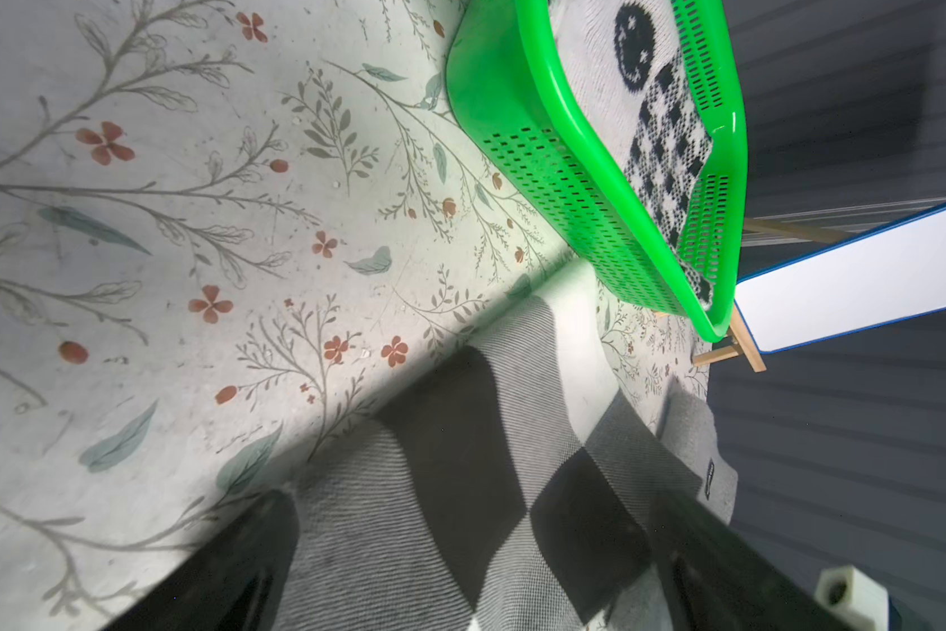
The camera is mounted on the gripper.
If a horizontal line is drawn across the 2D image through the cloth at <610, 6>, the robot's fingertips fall below it.
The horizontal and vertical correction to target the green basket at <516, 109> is 1 in right and 3 in up.
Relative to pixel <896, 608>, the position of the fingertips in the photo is higher.
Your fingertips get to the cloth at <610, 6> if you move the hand 4 in right, 5 in up and 11 in forward.
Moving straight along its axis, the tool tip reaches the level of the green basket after 6 in.
